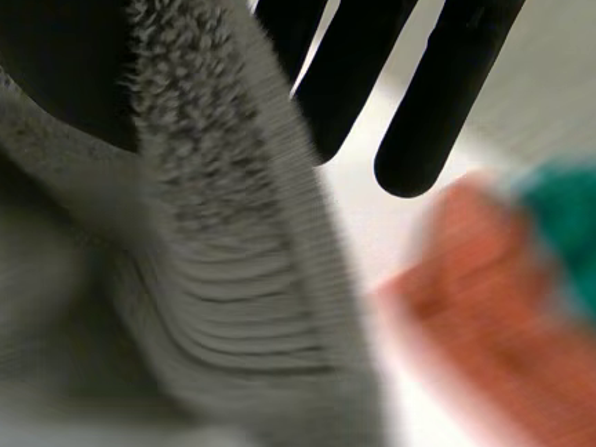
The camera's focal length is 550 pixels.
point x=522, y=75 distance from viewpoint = 613 millimetres
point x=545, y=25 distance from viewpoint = 585 millimetres
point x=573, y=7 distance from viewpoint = 571 millimetres
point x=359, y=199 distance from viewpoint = 431 millimetres
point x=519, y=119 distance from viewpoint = 634 millimetres
